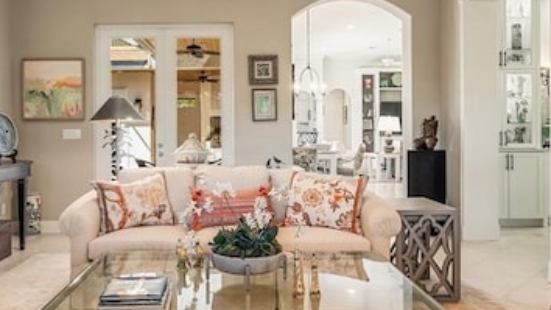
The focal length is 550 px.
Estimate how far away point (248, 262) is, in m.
2.441
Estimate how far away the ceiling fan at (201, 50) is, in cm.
597.3
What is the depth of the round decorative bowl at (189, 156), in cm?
534.8
